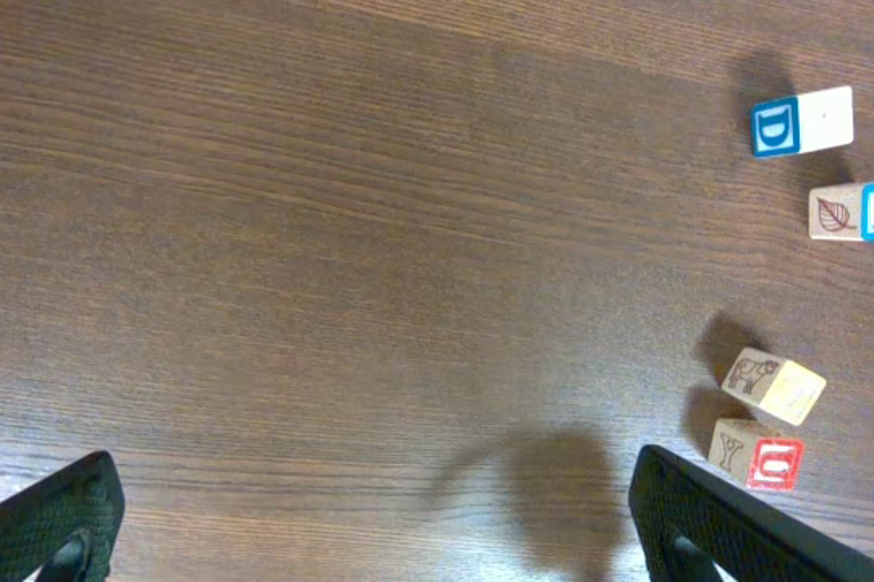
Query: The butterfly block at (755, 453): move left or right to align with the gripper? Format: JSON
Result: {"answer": "left"}
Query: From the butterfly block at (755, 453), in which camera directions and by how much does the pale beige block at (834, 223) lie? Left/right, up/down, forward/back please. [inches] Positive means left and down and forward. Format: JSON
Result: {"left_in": -1.8, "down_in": -5.2, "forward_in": 0.0}
